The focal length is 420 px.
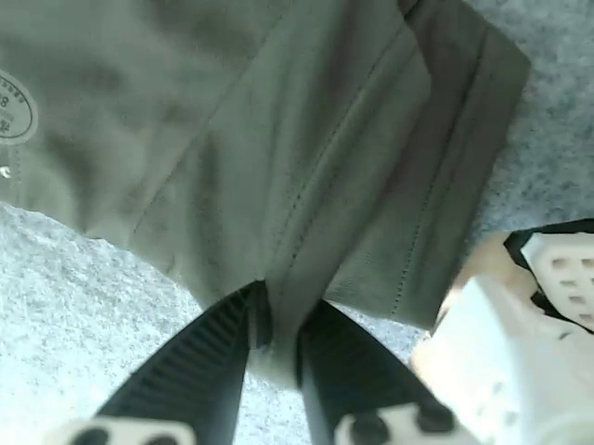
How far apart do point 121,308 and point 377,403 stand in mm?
178

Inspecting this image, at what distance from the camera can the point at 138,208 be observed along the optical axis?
7.18 inches

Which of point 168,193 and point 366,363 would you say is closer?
point 366,363

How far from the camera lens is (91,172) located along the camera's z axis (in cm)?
18.0

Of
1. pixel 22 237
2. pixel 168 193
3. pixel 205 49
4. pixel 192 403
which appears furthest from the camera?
pixel 22 237

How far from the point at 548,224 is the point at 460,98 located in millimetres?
64

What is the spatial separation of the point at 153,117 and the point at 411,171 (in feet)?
0.34

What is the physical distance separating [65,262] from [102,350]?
55 millimetres

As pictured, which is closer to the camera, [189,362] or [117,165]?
[189,362]

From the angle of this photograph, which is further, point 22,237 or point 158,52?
point 22,237

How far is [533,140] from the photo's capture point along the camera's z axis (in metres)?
0.16

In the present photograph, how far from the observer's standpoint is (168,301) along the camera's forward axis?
0.22m

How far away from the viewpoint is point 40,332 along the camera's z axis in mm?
238

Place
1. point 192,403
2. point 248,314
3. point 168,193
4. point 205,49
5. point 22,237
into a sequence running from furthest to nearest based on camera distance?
point 22,237, point 168,193, point 205,49, point 248,314, point 192,403

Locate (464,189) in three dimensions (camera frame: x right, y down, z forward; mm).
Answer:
(66, -13, 163)

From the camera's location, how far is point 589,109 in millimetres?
155

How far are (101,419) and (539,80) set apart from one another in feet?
0.56

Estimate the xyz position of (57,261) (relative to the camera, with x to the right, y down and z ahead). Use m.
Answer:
(-0.124, 0.020, 0.220)

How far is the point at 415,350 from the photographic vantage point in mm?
190

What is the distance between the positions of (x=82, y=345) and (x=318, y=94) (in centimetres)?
19.7

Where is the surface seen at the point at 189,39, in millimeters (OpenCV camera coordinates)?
(-38, -66, 151)

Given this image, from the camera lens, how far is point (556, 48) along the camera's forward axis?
15.0 centimetres

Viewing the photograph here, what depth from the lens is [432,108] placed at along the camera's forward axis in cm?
15.5
